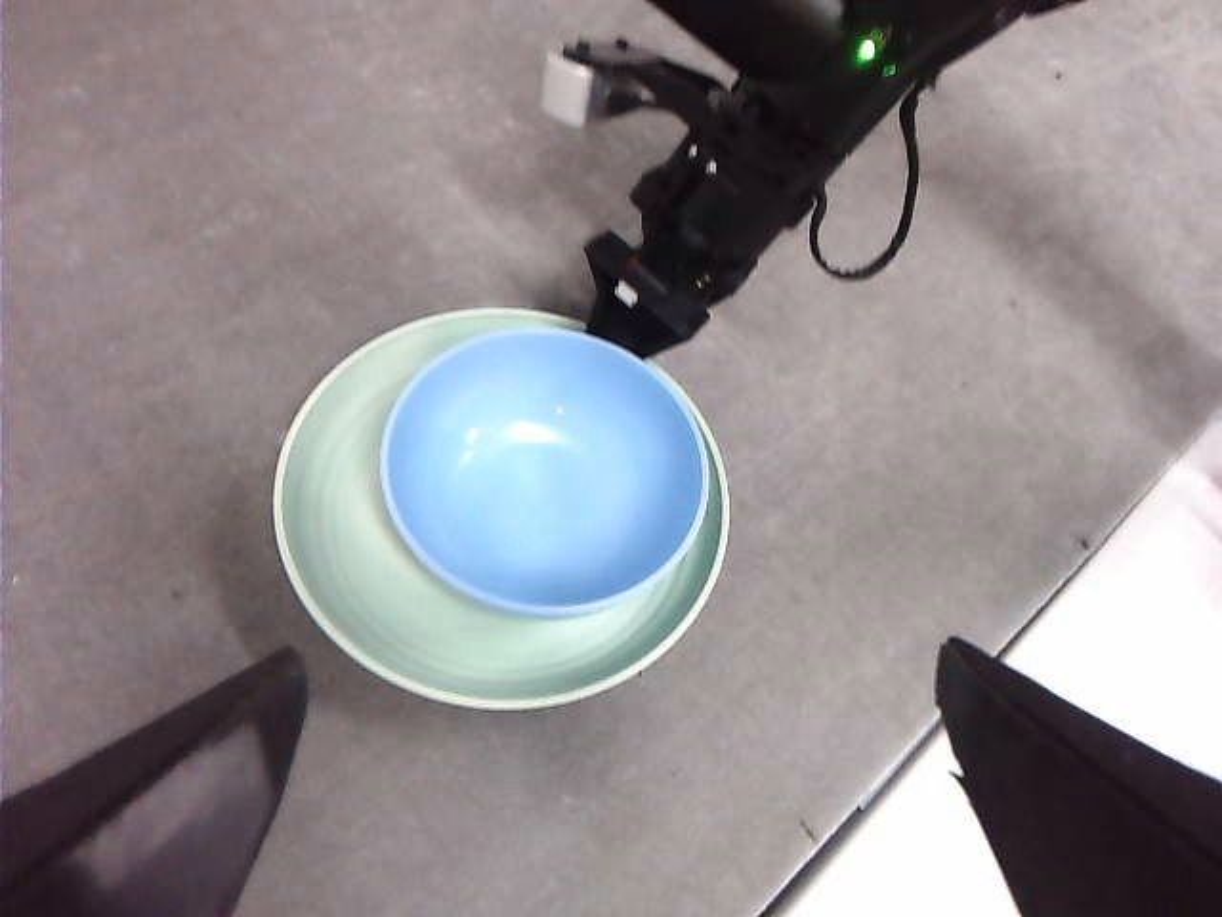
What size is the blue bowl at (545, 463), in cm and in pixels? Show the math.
Real size ≈ 13.5 cm
Edge pixels: (382, 472), (709, 472)
Size in pixels = 709 − 382 = 327 px
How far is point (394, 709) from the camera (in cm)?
35.6
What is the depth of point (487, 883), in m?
0.331
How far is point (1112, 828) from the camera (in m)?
0.084
